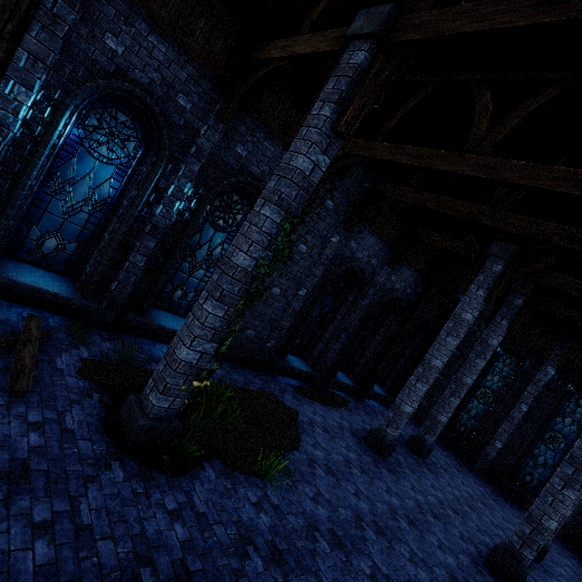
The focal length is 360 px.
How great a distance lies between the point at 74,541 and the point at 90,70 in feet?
23.0

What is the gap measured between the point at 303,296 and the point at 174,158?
557 cm

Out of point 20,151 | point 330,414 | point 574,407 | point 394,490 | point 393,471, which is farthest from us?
point 574,407

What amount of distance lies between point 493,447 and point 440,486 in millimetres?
5823

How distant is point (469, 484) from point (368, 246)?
9707mm

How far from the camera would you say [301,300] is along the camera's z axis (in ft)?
37.3

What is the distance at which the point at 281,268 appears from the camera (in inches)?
412

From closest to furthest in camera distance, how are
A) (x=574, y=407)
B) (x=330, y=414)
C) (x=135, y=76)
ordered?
(x=135, y=76) → (x=330, y=414) → (x=574, y=407)

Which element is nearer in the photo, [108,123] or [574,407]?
[108,123]

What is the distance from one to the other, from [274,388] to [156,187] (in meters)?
6.55

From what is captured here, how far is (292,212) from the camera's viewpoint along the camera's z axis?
5.17 m

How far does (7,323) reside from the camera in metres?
6.28

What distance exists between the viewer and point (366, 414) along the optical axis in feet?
46.2

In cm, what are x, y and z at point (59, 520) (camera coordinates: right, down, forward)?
(-238, 236, 367)

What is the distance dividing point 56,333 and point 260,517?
5030 mm

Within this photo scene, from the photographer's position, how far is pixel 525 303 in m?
12.3

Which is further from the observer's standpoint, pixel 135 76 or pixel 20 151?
pixel 135 76

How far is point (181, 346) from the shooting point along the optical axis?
5.18 metres

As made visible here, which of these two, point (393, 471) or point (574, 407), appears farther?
point (574, 407)

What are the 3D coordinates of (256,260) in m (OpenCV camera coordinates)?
(-0.49, -0.44, 5.16)

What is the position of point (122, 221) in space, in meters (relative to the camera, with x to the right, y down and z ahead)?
(-3.48, -1.43, 7.41)

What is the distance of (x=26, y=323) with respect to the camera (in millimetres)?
6163

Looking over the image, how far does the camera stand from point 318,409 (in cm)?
1135
